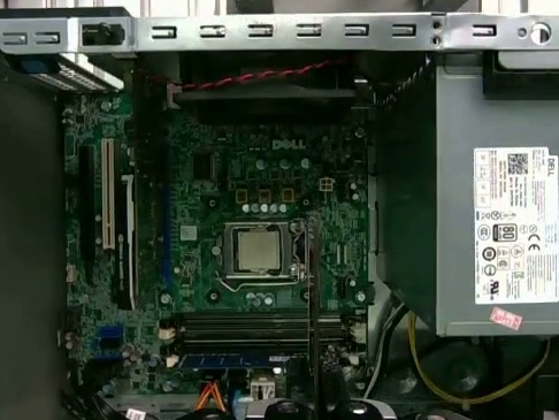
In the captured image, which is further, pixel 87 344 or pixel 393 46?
pixel 87 344

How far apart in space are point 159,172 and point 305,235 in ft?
0.401

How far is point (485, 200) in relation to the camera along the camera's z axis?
0.223 meters

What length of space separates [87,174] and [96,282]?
0.285 ft

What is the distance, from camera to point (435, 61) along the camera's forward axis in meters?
0.221

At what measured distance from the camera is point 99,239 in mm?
356

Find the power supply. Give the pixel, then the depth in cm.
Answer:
[511,228], 22.4 cm

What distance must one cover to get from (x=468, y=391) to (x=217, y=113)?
1.009 feet

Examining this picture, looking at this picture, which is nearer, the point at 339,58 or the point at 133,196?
the point at 339,58

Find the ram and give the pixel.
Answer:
(312, 297)

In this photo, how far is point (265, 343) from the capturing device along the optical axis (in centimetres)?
36.6

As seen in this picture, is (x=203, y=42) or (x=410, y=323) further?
(x=410, y=323)

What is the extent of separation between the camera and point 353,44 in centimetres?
20.7

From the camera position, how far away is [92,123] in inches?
14.32

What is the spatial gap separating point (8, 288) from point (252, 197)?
0.588ft

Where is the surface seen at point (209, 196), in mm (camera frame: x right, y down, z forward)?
(-55, -11, 366)

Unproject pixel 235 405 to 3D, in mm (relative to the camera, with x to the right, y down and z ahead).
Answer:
(-33, 145, 342)

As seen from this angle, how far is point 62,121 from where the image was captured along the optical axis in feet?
1.189

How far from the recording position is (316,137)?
0.363m
